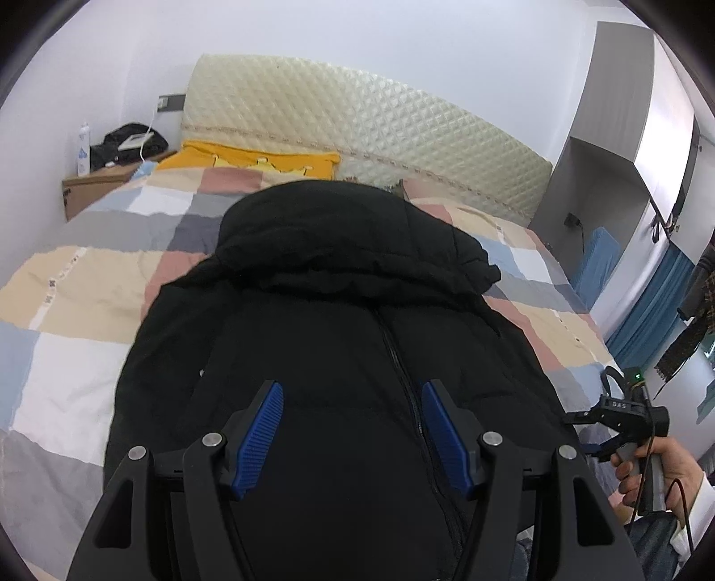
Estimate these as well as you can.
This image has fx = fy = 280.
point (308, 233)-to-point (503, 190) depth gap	76.3 centimeters
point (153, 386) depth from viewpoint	18.0 centimeters
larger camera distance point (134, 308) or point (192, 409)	point (134, 308)
